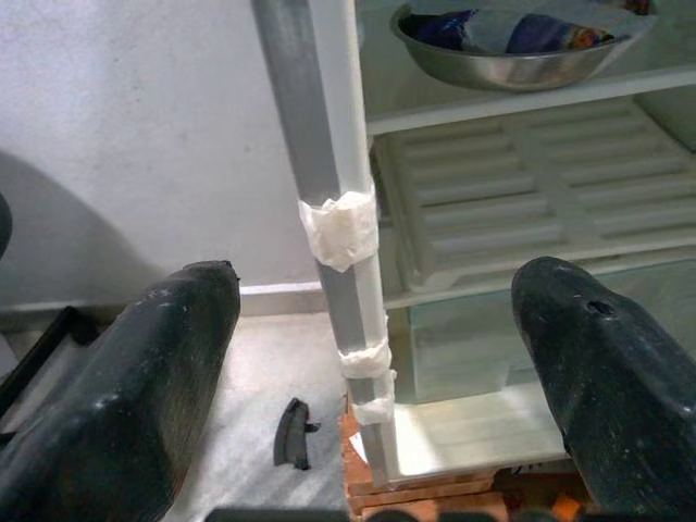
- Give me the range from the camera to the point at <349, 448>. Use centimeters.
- The point at <349, 448> sits about 60.2cm away.
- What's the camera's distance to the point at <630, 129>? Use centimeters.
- The point at <630, 129> sits about 49.2cm away.
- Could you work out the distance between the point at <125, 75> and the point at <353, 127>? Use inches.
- approx 23.1in
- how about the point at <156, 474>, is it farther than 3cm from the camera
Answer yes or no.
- yes
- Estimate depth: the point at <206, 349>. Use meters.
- 0.081m, roughly.
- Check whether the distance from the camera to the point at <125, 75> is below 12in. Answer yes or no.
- no
